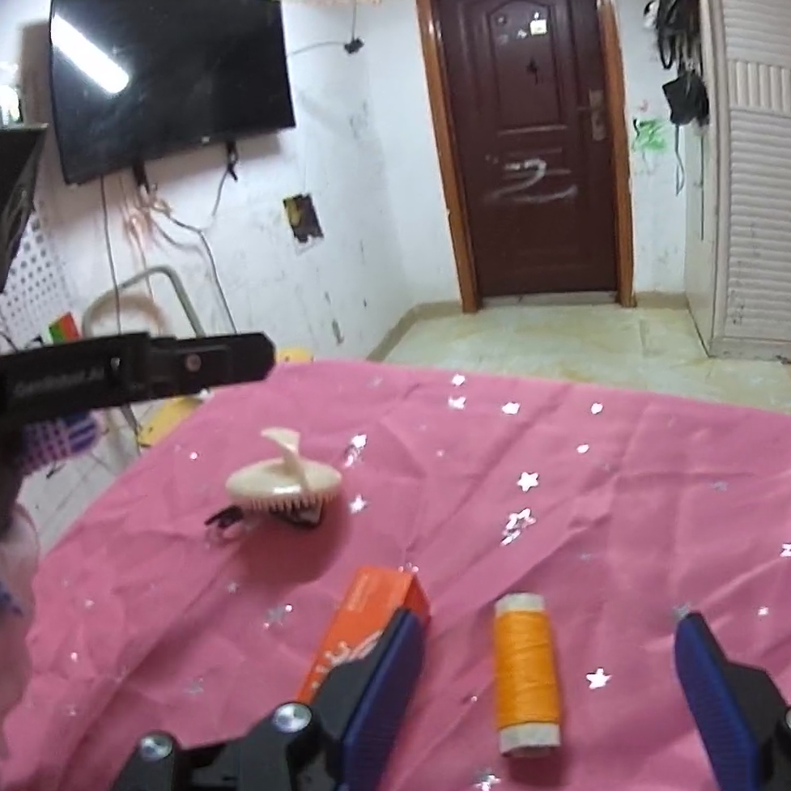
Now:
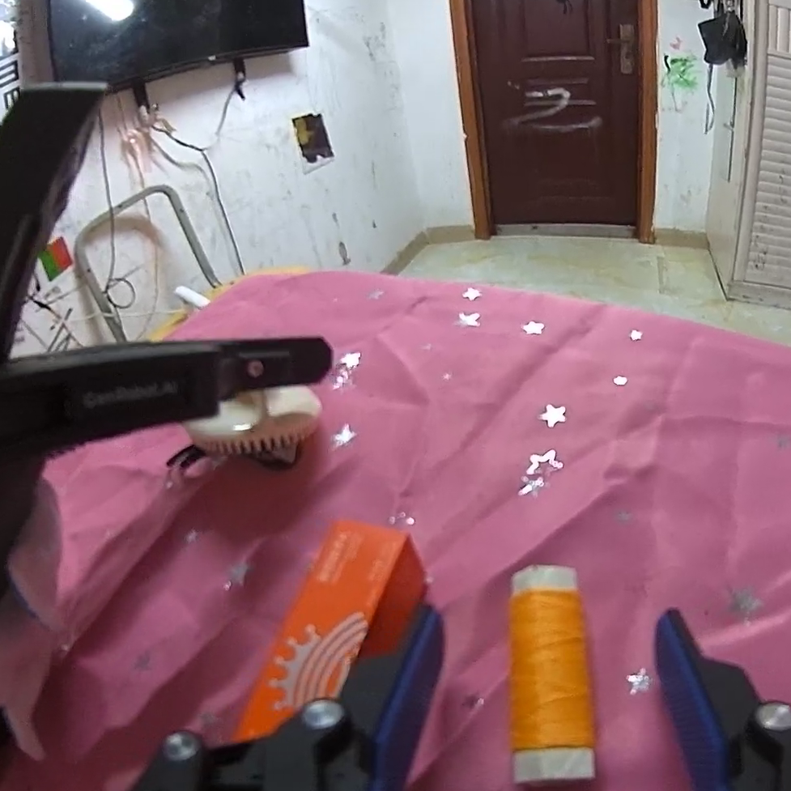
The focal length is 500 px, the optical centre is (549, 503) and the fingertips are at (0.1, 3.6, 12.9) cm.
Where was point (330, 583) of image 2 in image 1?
[356, 611]
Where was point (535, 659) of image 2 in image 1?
[512, 660]
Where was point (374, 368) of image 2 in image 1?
[379, 448]
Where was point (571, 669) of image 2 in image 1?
[540, 665]
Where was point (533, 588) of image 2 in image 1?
[511, 610]
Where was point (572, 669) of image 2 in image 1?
[541, 666]
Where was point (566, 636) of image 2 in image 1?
[536, 643]
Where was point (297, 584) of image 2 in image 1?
[327, 620]
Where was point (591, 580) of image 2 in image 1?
[558, 606]
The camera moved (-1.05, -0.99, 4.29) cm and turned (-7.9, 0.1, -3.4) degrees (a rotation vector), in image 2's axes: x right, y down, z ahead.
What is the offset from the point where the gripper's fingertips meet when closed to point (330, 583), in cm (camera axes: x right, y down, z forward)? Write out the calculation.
Same point in image 1: (356, 611)
Lens distortion: large, but it mostly cancels out here
With the camera's turn undone = (356, 611) rotated by (7.9, -0.1, 3.4) degrees = (355, 529)
Disparity in y = 529 - 583 = -54 px
Pixels from centre = 529 - 503 = 26 px
Depth = (focal length * move down - pixels from centre * move ahead) / disparity = (500 * (-0.99) - 26 * 4.29) / (-54) = (-495 - 111.54) / (-54) = -606.54 / (-54) = 11.2 cm
Right of the camera: about -5.3 cm
Down from the camera: about 1.9 cm
From the fingertips = (right, down, depth) - fingertips = (-5.3, 1.9, 11.2) - (0.1, 3.6, 12.9) = (-5.4, -1.7, -1.7) cm
Between the fingers? no
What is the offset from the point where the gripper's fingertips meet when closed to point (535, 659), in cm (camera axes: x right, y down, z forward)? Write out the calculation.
Same point in image 1: (512, 660)
Lens distortion: small
With the camera's turn undone = (512, 660) rotated by (7.9, -0.1, 3.4) degrees = (505, 585)
Disparity in y = 585 - 659 = -74 px
Pixels from centre = 585 - 503 = 82 px
Depth = (focal length * move down - pixels from centre * move ahead) / disparity = (500 * (-0.99) - 82 * 4.29) / (-74) = (-495 - 351.78) / (-74) = -846.78 / (-74) = 11.4 cm
Right of the camera = (x - centre x) * depth / focal length = (535 - 549) * 11.4 / 500 = -0.3 cm
Down from the camera = (y - centre y) * depth / focal length = (659 - 503) * 11.4 / 500 = 3.6 cm
From the fingertips = (right, down, depth) - fingertips = (-0.3, 3.6, 11.4) - (0.1, 3.6, 12.9) = (-0.4, 0.0, -1.5) cm
Between the fingers? yes
